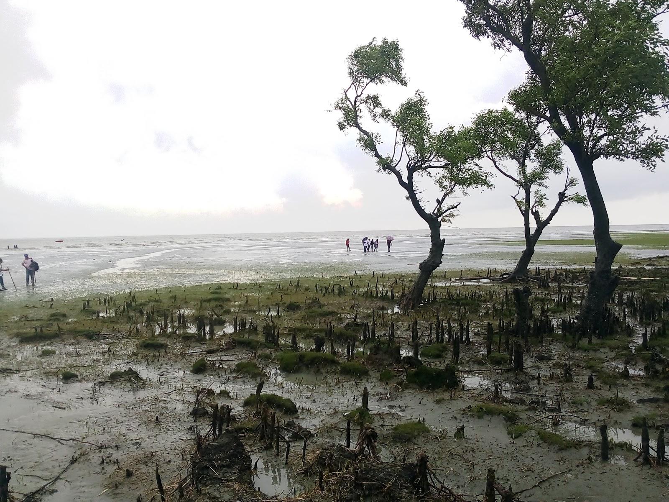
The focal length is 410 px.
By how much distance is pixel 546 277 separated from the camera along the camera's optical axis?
71.4 ft

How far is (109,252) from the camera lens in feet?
236

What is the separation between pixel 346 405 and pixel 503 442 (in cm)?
270

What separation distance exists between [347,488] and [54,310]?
57.2ft

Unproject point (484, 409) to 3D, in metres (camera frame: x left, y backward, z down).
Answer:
(-2.56, -6.97, 2.70)

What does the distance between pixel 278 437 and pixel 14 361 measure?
8689mm

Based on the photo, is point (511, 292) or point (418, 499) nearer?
point (418, 499)

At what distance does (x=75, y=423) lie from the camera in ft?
22.5

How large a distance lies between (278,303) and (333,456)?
38.8 feet

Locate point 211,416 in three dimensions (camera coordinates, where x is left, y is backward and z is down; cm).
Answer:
(210, -696, 283)

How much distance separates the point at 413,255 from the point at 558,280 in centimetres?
3130

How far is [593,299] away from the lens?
12148 mm

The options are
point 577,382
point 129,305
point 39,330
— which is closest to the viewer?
point 577,382

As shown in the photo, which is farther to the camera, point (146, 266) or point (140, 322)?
point (146, 266)

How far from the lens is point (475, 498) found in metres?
4.71

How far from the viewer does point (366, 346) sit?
11250 mm

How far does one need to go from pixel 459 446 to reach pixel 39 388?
27.2ft

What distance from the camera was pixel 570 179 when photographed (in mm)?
23047

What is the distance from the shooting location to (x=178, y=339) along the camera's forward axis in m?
12.3

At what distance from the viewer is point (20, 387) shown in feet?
28.0

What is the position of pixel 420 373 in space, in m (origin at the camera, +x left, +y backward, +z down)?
(-1.76, -8.39, 2.51)

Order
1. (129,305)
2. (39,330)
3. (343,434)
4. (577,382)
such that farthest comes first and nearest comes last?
(129,305) > (39,330) > (577,382) > (343,434)

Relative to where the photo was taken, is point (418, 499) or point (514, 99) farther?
point (514, 99)
